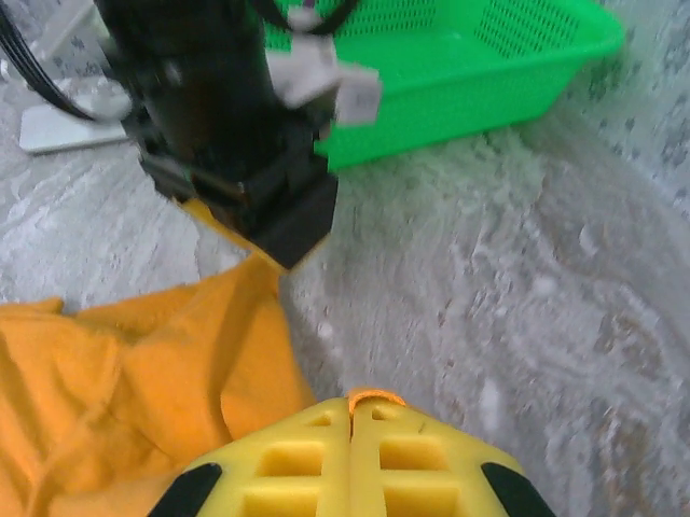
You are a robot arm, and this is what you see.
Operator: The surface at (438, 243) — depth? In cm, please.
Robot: Close to 33.7 cm.
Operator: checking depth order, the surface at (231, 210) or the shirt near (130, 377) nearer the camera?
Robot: The nearer one is the surface at (231, 210).
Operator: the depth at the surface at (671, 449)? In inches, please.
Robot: Roughly 9.8 in.
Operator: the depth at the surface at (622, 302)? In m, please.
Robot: It's about 0.315 m away.
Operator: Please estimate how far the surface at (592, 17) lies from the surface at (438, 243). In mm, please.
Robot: Around 280 mm.
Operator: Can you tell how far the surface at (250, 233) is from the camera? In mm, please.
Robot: Around 189 mm.
